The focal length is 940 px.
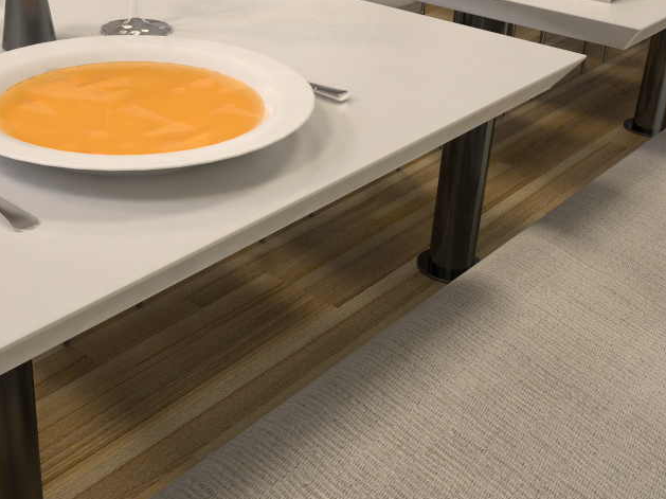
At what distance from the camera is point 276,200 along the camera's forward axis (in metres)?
0.70

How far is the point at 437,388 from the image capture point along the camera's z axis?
938mm

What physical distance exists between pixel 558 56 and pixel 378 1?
1.31 m

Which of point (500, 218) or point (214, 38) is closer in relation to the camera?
point (214, 38)

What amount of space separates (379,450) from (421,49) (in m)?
0.45

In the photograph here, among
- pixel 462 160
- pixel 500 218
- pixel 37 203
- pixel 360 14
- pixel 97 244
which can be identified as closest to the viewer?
pixel 97 244

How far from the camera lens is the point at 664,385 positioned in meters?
1.04

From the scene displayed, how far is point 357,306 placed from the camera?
1978mm

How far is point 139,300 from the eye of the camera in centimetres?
64

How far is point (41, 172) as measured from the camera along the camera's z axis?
2.35 ft

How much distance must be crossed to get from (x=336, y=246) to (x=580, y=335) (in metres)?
1.16

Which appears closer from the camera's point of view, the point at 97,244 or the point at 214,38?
the point at 97,244

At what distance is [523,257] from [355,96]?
356mm

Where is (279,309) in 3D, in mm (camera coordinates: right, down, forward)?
(-112, 123, 1945)

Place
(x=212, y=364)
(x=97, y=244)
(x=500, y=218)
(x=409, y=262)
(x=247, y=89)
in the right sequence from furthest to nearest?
(x=500, y=218), (x=409, y=262), (x=212, y=364), (x=247, y=89), (x=97, y=244)

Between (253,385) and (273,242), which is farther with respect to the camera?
(273,242)

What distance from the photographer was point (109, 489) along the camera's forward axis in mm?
1476

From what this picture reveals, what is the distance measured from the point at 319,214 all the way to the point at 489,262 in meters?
1.21

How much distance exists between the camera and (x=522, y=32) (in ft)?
12.5

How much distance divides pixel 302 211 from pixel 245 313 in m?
1.20

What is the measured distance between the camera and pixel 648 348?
1.08m

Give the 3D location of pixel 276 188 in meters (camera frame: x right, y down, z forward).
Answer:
(-0.04, -0.05, 0.72)

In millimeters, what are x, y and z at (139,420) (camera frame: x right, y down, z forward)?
(-333, 292, 1620)
